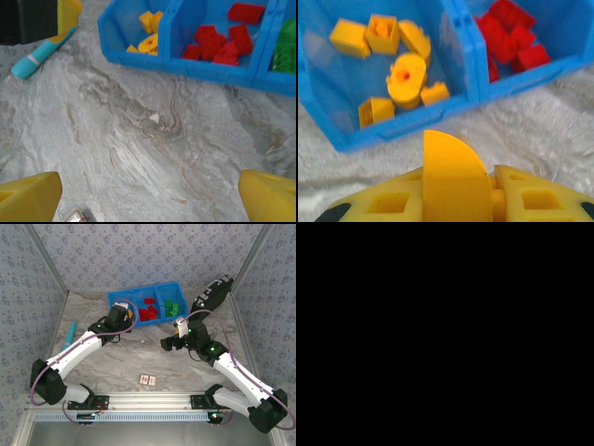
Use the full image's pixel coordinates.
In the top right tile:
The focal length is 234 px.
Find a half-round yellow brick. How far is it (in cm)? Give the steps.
Location: (449, 168)
Edge pixels: (423, 182), (490, 182)
Size in pixels = 490 − 423 = 67 px
True size ≈ 2.0 cm
Distance = focal length × true size / size in pixels = 234 × 2.0 / 67 = 7.0 cm
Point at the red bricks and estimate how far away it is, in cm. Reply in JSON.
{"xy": [510, 32], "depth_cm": 32.7}
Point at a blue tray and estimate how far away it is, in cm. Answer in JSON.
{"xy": [466, 68], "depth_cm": 22.4}
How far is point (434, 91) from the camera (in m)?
0.276
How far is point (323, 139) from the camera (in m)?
0.279
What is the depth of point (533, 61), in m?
0.306
